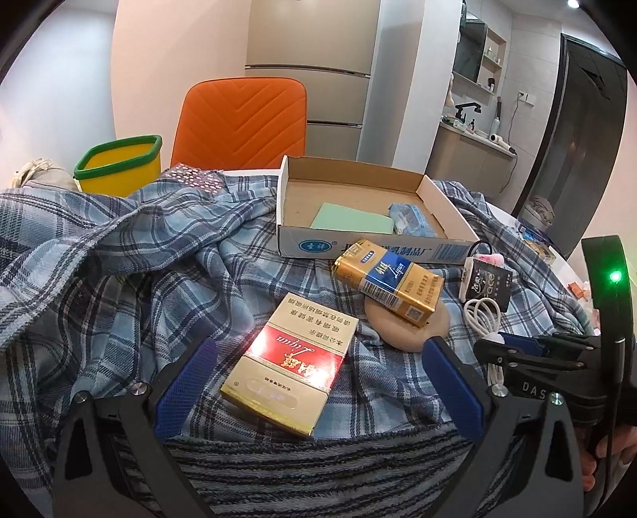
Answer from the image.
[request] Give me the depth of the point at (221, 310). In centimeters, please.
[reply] 18.7
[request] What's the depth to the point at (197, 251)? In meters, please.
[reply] 0.204
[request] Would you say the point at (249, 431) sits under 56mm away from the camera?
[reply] No.
